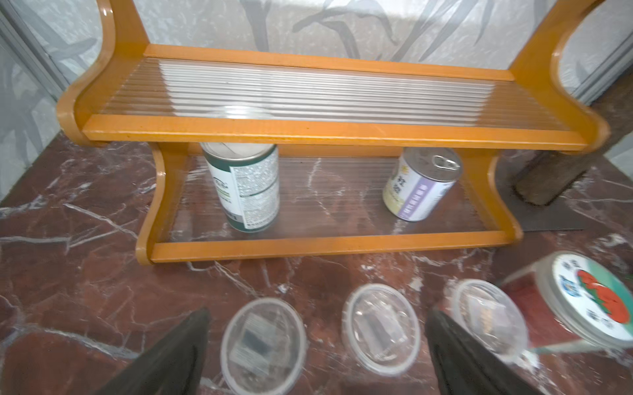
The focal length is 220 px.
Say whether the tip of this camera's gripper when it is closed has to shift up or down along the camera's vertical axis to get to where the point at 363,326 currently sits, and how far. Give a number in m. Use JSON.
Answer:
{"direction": "down", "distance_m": 0.060}

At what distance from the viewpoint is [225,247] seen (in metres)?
0.269

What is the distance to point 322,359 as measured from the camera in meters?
0.232

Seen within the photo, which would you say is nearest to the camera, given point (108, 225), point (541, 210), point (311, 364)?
point (311, 364)

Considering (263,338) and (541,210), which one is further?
(541,210)

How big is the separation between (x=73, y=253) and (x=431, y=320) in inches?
15.05

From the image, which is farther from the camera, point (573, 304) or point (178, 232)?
point (178, 232)

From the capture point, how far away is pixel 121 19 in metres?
0.209

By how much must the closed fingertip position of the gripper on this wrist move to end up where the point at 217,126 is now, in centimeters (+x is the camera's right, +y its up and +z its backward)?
(-8.1, 10.5, -8.9)

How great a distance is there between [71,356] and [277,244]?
8.61 inches

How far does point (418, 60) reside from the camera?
0.489m

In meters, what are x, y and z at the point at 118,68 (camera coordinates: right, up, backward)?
(-0.182, 0.111, -0.205)

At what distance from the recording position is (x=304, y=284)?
275 millimetres

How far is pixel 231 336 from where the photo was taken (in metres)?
0.183

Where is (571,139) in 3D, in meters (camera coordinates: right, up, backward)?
(0.273, 0.057, -0.235)

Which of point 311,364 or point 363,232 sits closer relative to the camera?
point 311,364

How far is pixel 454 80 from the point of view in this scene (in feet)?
0.959

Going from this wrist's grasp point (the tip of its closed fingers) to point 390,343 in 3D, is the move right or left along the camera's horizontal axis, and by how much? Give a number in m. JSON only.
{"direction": "right", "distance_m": 0.066}

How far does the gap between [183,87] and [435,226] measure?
0.369 m

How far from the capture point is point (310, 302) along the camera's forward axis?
26.4cm

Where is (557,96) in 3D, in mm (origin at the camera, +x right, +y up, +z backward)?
(286, 110, -261)

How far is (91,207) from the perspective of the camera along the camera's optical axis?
0.992ft

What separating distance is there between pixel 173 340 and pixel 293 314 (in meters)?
0.134

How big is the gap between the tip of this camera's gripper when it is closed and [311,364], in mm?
175

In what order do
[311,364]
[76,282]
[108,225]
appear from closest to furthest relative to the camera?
[311,364], [76,282], [108,225]

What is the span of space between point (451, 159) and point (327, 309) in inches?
9.21

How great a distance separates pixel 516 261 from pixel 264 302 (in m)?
0.365
